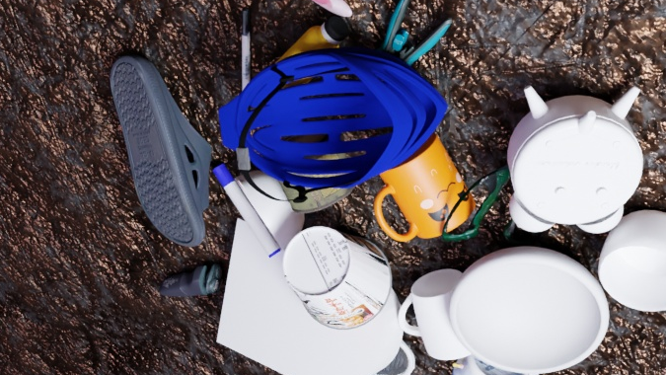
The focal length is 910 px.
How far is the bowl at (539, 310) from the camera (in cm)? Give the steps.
Opposite edges: (449, 310), (608, 310)
True size across the view ≈ 18.5 cm
Apparent size = 608 - 449 = 159 px
Depth = focal length × true size / apparent size = 910 × 18.5 / 159 = 105.9 cm
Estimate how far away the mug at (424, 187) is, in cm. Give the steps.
Opposite edges: (377, 222), (460, 175)
True size across the view ≈ 10.9 cm
Apparent size = √((460 - 377)² + (222 - 175)²) = 95 px
Depth = focal length × true size / apparent size = 910 × 10.9 / 95 = 104.4 cm
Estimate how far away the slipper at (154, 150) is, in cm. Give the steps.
Opposite edges: (145, 58), (192, 246)
True size across the view ≈ 26.1 cm
Apparent size = √((192 - 145)² + (246 - 58)²) = 194 px
Depth = focal length × true size / apparent size = 910 × 26.1 / 194 = 122.4 cm
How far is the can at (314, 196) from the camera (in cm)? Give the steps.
Opposite edges: (283, 191), (356, 155)
True size across the view ≈ 9.9 cm
Apparent size = √((356 - 283)² + (191 - 155)²) = 81 px
Depth = focal length × true size / apparent size = 910 × 9.9 / 81 = 111.2 cm
